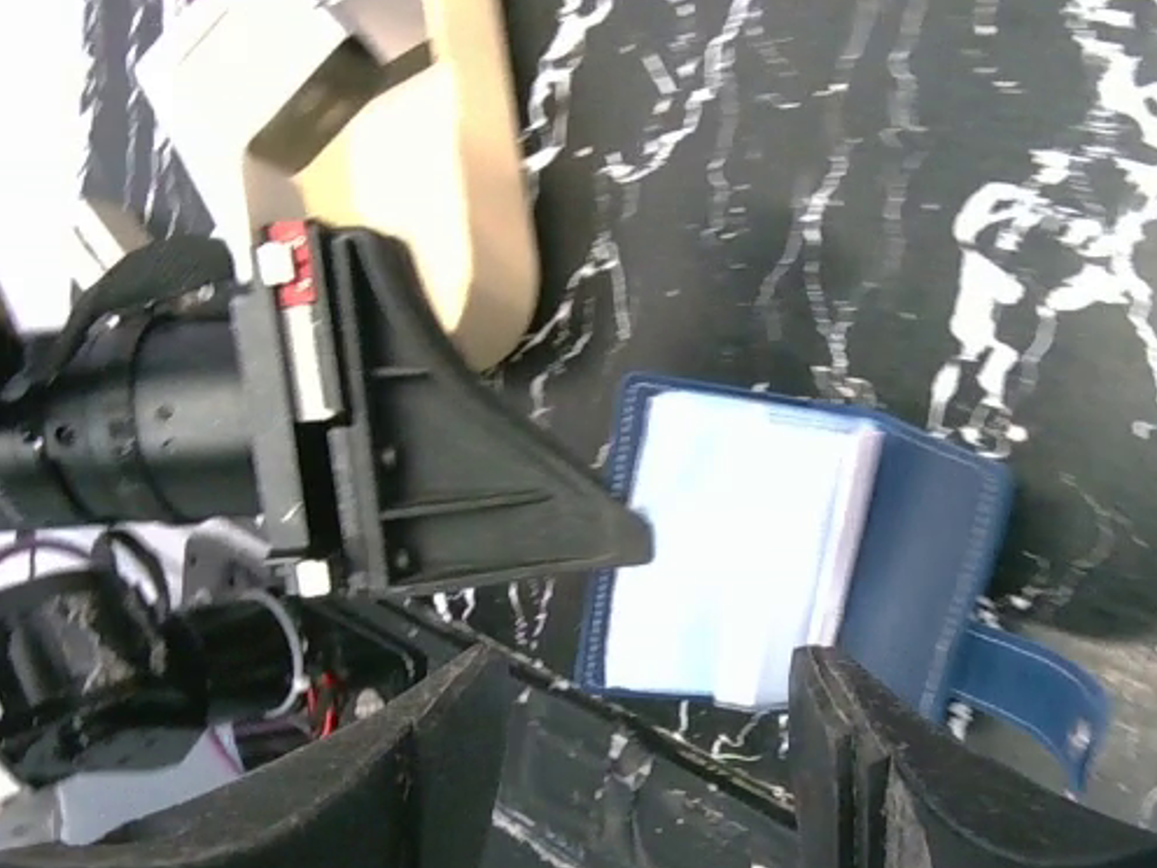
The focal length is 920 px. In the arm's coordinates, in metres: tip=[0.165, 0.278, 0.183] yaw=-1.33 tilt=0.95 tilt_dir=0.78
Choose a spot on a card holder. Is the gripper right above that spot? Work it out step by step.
Card holder: pixel (941, 500)
Spot straight below the gripper: (918, 582)
Error right in the picture ≈ 0.005 m
Error up in the picture ≈ 0.023 m
Picture right, in the arm's axes = (cos(yaw), sin(yaw)) = (cos(-1.33), sin(-1.33)) = (0.238, -0.971)
Picture up, in the arm's axes = (-sin(yaw), cos(yaw)) = (0.971, 0.238)
Move = error right * picture right + error up * picture up = 0.005 * (0.238, -0.971) + 0.023 * (0.971, 0.238) = (0.024, 0.001) m
New position = tip + move = (0.165, 0.278) + (0.024, 0.001) = (0.189, 0.279) m
Length of the move = sqrt(0.024^2 + 0.001^2) = 0.024 m
Lined up (within 0.02 m)? 0.024 >= 0.02, so no
